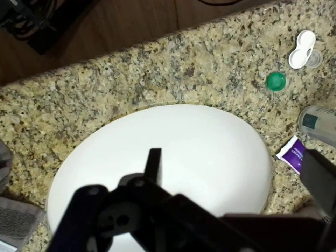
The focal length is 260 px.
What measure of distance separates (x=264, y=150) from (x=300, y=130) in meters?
0.075

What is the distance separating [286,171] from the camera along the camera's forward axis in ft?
1.549

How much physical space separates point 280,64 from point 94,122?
1.036 feet

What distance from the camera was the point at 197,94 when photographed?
413 millimetres

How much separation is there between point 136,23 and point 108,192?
3.660 feet

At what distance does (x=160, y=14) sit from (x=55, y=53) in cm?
47.3

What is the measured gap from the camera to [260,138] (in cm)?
44.7

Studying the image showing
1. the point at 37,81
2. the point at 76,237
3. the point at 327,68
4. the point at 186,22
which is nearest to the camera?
the point at 76,237

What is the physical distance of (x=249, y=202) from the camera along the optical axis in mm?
484

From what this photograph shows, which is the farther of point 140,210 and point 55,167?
point 55,167

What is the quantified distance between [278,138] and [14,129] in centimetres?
43.0

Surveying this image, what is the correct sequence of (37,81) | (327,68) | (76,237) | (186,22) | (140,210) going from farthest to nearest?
(186,22) > (327,68) > (37,81) > (140,210) > (76,237)

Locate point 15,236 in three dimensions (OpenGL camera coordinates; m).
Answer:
(-0.238, -0.174, -0.421)

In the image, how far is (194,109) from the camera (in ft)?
1.373

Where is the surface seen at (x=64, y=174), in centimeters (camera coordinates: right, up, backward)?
(-16.5, -7.7, -42.3)

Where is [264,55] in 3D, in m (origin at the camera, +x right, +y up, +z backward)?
(0.158, 0.115, -0.409)

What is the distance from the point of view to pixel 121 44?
44.64 inches

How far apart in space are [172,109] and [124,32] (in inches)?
32.50

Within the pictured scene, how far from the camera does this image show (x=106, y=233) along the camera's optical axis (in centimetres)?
11.2

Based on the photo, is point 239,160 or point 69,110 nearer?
point 69,110

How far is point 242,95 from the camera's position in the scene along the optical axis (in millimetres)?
424

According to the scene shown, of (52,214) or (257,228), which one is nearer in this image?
(257,228)

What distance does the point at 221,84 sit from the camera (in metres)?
0.414
